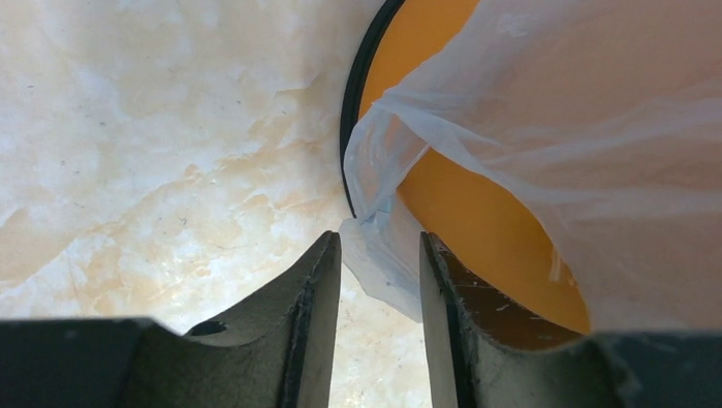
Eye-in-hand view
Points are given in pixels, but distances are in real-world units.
From point 124,202, how far is point 205,295?
Around 6.3 centimeters.
How far away does point 389,364 sit from the point where this was shot?
I'd say 30.4 centimeters.
Identify the one closer to the camera: point 58,86 or point 205,295.
It's point 58,86.
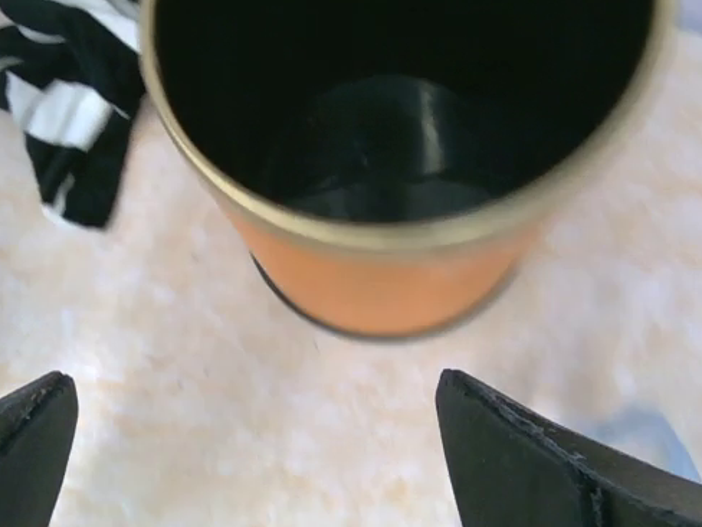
From point 318,187, how far is point 663,343?
Around 29.1 centimeters.
How far away does point 33,442 sit from the point where this was shot?
I'd say 11.1 centimeters.
Identify the one closer to the camera: point 28,415 or point 318,187.
It's point 28,415.
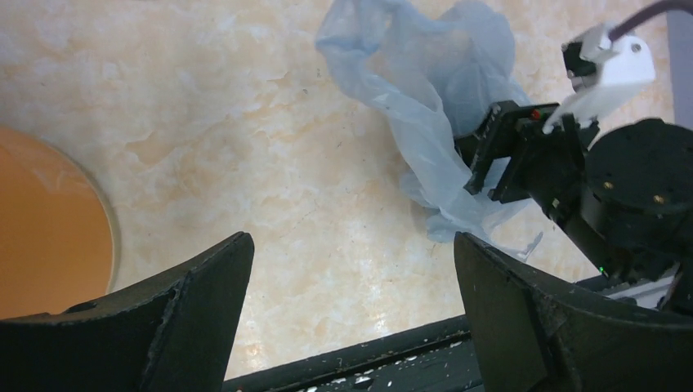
From point 163,101, how far is point 320,332?
Around 29.2 centimeters.
How far away does point 138,303 sit from the point where this was shot?
I'd say 7.6 centimeters.
Identify the one closer to the camera: point 154,281 or point 133,24.
It's point 154,281.
